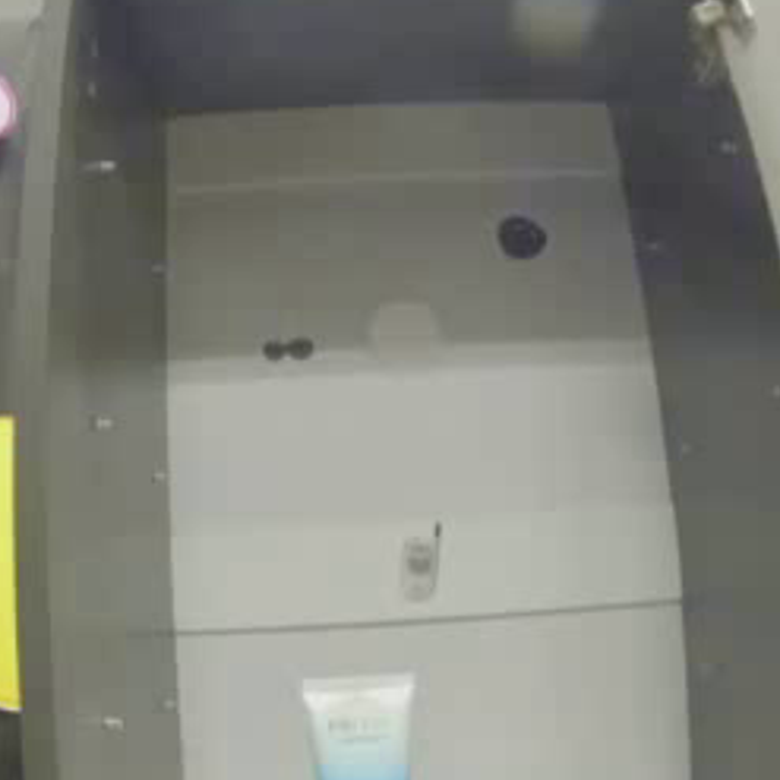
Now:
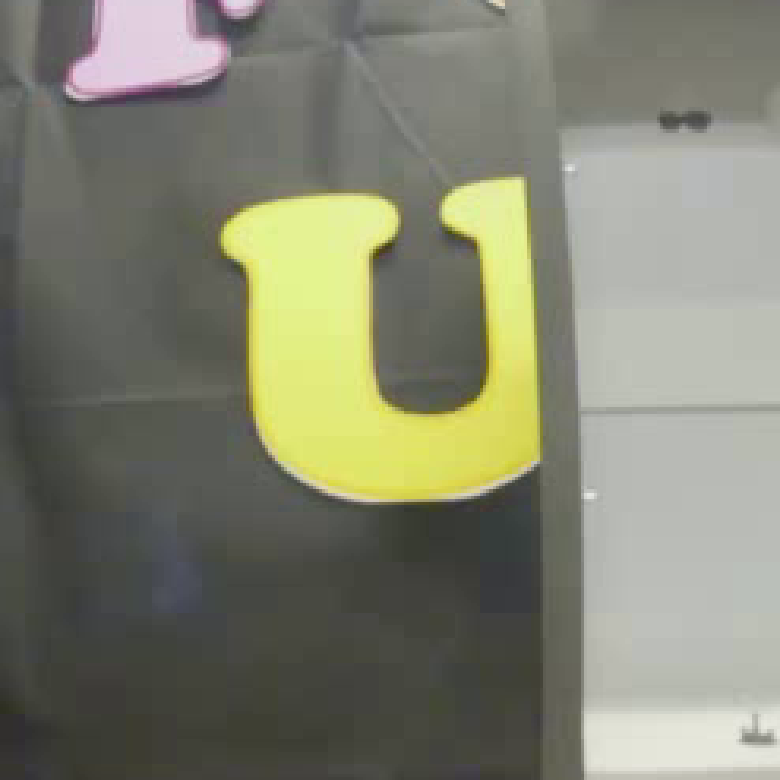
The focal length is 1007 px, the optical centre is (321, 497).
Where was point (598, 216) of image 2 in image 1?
[195, 447]
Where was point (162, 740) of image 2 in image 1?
out of view
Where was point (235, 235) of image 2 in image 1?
out of view
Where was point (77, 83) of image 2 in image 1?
out of view
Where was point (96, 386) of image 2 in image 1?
out of view
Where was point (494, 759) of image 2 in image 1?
out of view
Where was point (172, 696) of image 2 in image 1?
out of view
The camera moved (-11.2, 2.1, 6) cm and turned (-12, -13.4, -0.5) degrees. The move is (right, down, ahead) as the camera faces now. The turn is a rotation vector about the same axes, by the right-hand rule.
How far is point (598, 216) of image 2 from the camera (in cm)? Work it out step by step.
Same point in image 1: (195, 447)
Lens distortion: too large to triangulate
Depth by eye ≈ 65.3 cm
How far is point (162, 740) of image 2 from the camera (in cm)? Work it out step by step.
Same point in image 1: out of view, so can't triangulate
Depth by eye ≈ 95.1 cm
